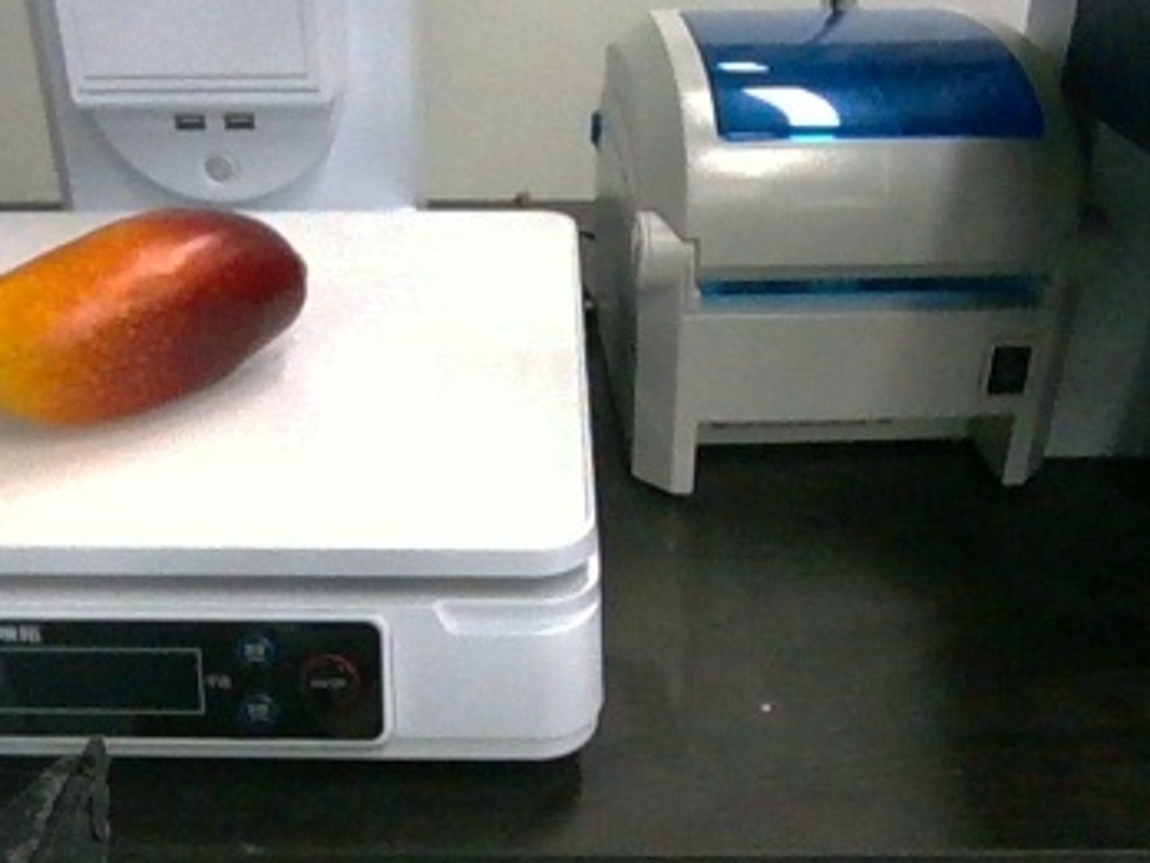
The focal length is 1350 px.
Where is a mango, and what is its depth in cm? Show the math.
Position in the image: (120, 312)
Edges: (85, 236), (160, 406)
Apparent size = sqrt((160 - 85)^2 + (406 - 236)^2) = 186 px
Real size ≈ 5.6 cm
Depth = focal length * real size / apparent size = 1350 * 5.6 / 186 = 40.6 cm
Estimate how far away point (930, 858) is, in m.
0.388
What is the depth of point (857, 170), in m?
0.495
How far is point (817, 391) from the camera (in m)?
0.535
